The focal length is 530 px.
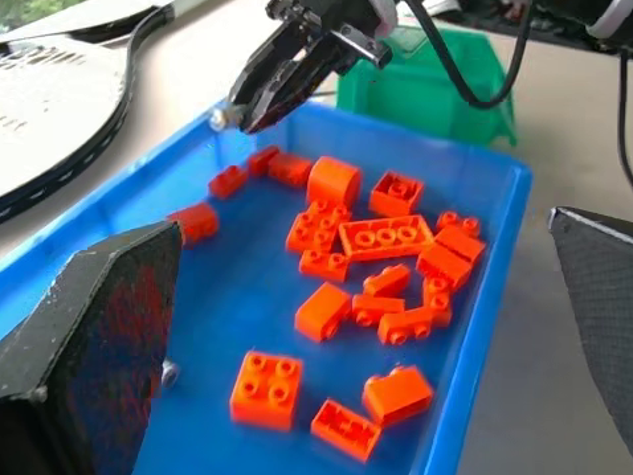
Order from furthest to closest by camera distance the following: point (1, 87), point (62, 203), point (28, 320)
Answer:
point (1, 87) → point (62, 203) → point (28, 320)

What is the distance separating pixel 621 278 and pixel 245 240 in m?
0.290

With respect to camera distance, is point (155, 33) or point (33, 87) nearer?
point (33, 87)

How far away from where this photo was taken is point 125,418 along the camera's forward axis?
73mm

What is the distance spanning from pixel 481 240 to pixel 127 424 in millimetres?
311

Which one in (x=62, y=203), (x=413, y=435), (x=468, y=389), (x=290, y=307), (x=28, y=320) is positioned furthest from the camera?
(x=62, y=203)

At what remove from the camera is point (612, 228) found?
0.082 m

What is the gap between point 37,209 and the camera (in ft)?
1.211

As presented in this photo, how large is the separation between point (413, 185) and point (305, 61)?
121 millimetres

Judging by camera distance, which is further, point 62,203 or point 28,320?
point 62,203

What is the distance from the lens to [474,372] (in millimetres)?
225

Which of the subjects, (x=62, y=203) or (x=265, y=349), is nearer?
(x=265, y=349)

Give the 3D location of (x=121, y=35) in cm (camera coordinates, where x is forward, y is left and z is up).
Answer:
(59.5, 22.6, 23.5)

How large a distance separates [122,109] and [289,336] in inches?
11.40

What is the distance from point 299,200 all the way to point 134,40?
334 mm

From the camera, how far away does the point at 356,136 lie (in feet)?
1.226

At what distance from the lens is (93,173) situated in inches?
16.02

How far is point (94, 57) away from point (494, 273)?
0.475m

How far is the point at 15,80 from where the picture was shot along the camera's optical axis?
1.647ft

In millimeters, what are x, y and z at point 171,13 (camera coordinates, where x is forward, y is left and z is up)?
(637, 180, 279)

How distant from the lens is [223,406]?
26.5 cm

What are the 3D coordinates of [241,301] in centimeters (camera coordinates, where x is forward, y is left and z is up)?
(31.5, 4.4, -3.7)

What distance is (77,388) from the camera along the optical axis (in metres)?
0.062
